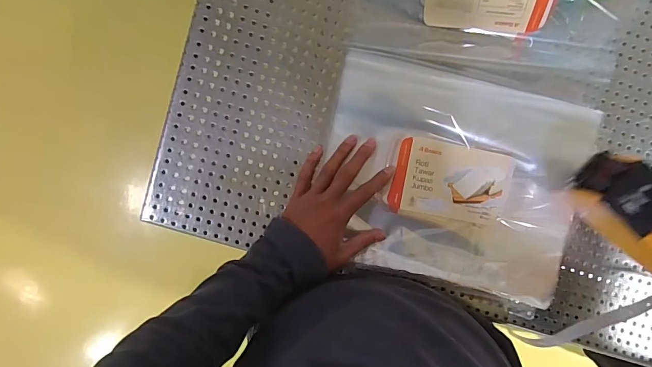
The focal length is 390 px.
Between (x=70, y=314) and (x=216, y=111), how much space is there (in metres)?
2.489

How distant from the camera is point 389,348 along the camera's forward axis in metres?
0.297

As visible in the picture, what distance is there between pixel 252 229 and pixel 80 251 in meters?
2.237

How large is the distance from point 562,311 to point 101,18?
2140mm

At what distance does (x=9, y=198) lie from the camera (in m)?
2.094

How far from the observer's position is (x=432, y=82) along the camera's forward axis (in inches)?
17.53

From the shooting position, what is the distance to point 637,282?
0.465 meters

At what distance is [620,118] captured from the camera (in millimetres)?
451

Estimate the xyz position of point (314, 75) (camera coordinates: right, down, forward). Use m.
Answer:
(-0.010, -0.127, 0.475)

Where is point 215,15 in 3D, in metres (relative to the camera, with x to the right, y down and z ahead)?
(-0.121, -0.189, 0.473)

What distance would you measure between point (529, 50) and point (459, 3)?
0.342 ft

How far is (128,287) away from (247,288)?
7.992 ft

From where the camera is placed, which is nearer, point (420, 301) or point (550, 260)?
point (420, 301)

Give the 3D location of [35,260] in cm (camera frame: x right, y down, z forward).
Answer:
(-148.6, 40.8, 220.4)

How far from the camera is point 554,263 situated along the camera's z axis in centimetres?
44.8

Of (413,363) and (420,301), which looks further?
(420,301)

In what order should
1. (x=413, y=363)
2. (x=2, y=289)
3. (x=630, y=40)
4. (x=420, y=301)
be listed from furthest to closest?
(x=2, y=289) → (x=630, y=40) → (x=420, y=301) → (x=413, y=363)

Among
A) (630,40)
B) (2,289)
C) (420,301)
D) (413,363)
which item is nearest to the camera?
(413,363)

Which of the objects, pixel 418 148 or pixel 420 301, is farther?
pixel 418 148

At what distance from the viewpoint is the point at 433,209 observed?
0.459 meters

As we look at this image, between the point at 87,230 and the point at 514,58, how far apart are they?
2423 mm

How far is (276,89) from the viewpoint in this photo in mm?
478

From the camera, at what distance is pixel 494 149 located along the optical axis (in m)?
0.444
